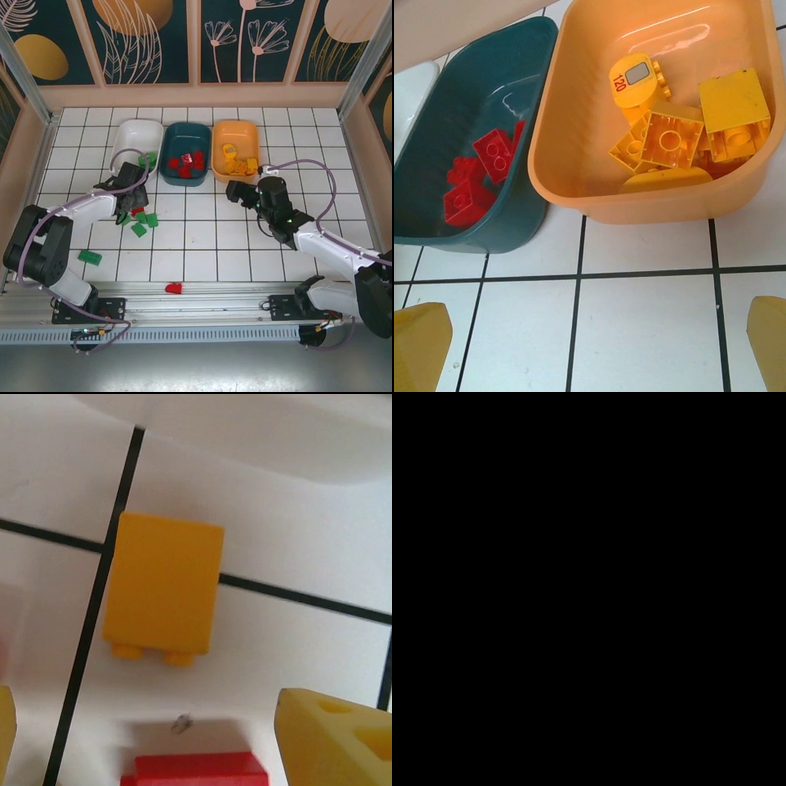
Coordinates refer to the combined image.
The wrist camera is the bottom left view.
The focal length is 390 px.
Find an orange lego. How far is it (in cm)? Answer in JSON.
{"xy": [163, 584], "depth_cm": 11.4}
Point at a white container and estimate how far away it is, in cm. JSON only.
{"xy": [220, 416], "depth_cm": 9.5}
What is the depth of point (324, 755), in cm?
7.1
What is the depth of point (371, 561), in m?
0.130
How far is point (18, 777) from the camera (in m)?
0.124
